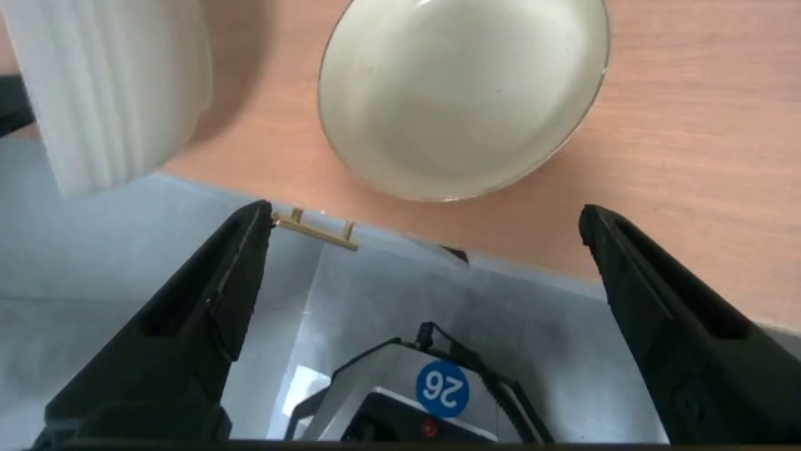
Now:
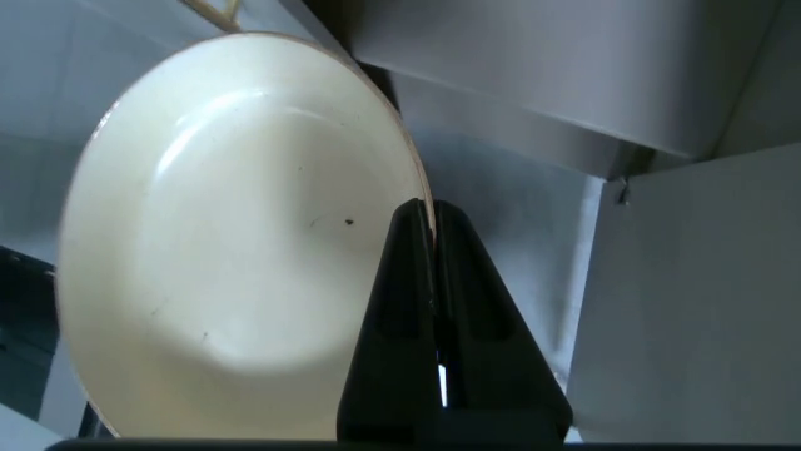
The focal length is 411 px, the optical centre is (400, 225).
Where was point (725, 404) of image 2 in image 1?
out of view
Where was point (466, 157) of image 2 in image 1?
[533, 295]
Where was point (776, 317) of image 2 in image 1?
out of view
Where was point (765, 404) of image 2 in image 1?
out of view
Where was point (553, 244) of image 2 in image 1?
[634, 382]
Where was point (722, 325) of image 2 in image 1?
out of view
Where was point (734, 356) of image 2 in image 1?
out of view
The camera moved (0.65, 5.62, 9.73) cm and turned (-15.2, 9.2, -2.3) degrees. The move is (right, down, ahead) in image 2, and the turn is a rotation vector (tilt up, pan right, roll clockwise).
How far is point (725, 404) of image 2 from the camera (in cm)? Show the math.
Same point in image 1: out of view, so can't triangulate
Estimated depth ≈ 29.1 cm
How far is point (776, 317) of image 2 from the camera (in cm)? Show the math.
Same point in image 1: out of view, so can't triangulate
Estimated depth ≈ 25.6 cm
